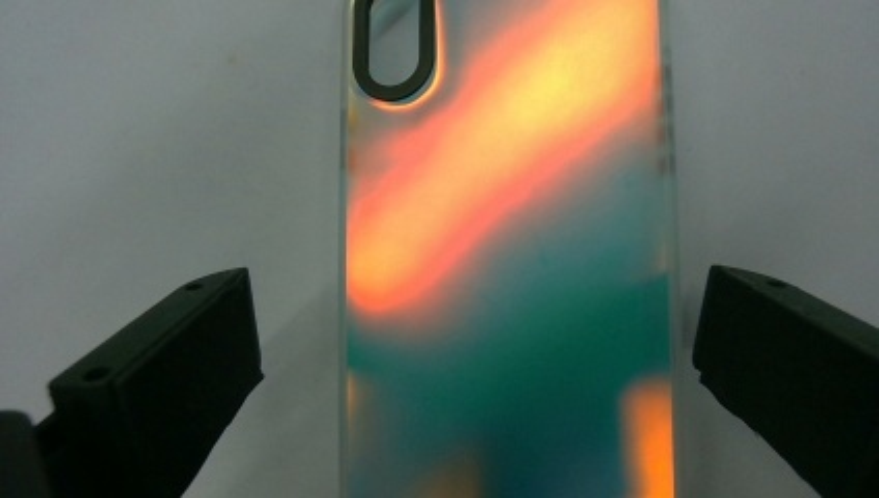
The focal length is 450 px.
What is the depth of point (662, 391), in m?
0.101
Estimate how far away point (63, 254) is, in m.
0.127
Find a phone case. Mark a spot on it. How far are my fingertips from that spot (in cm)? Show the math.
Where the fingertips would meet: at (477, 279), depth ~ 11.4 cm
Phone case: at (511, 179), depth ~ 11.0 cm
Ahead = object depth - fingertip depth = 11.0 - 11.4 = -0.4 cm
Right of the fingertips ~ 0.8 cm
Down from the fingertips ~ -2.4 cm
Distance = sqrt(ahead**2 + right**2 + down**2) = sqrt((-0.4)**2 + 0.8**2 + (-2.4)**2) = 2.6 cm
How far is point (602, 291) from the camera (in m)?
0.105
